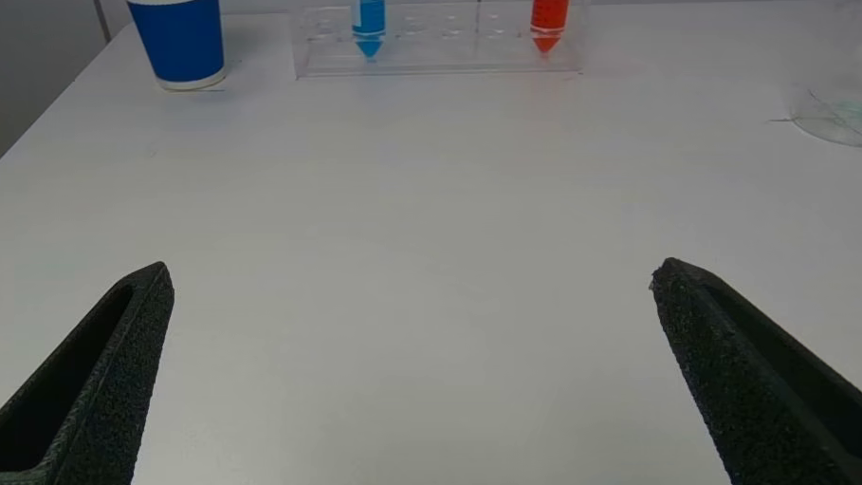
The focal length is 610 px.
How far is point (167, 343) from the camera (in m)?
0.290
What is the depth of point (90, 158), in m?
0.427
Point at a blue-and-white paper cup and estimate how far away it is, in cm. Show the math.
Pixel: (186, 34)
Edges: (137, 26), (220, 19)
Apparent size = sqrt((220 - 137)^2 + (26 - 19)^2) = 83 px
True size: about 6.3 cm
Depth = focal length * true size / apparent size = 610 * 6.3 / 83 = 46.3 cm
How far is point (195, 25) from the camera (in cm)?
46.8
